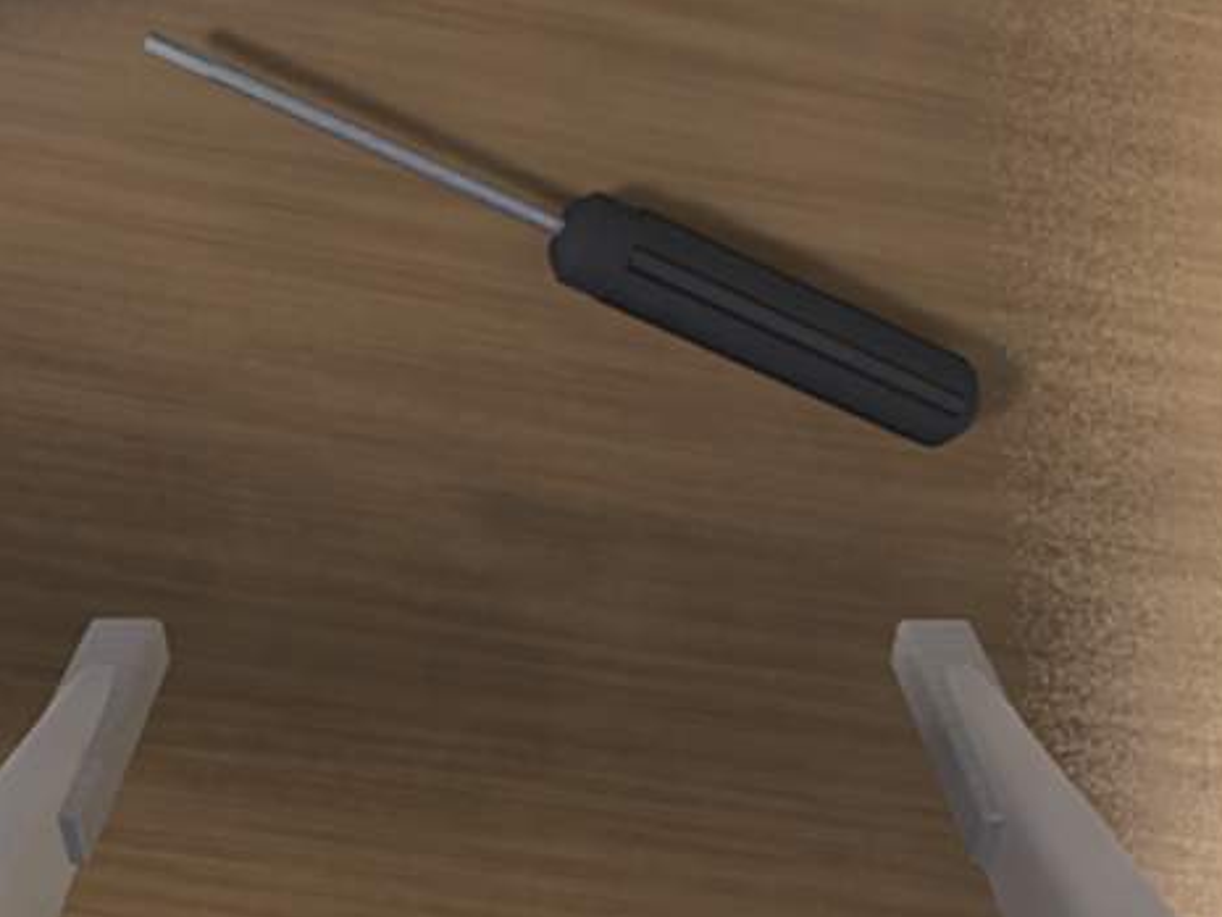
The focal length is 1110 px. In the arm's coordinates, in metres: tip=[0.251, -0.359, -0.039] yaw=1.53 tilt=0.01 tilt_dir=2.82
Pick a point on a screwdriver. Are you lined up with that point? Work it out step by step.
Screwdriver: pixel (689, 285)
Spot straight below the gripper: (528, 438)
Gap right in the image ≈ 0.025 m
Gap up in the image ≈ 0.037 m
Image right, in the arm's axes = (cos(yaw), sin(yaw)) = (cos(1.53), sin(1.53)) = (0.041, 0.999)
Image up, in the arm's axes = (-sin(yaw), cos(yaw)) = (-0.999, 0.041)
Move = gap right * image right + gap up * image up = 0.025 * (0.041, 0.999) + 0.037 * (-0.999, 0.041) = (-0.036, 0.026) m
New position = tip + move = (0.251, -0.359) + (-0.036, 0.026) = (0.215, -0.333) m
Length of the move = sqrt((-0.036)^2 + 0.026^2) = 0.044 m
Lined up (within 0.02 m)? 0.044 >= 0.02, so no
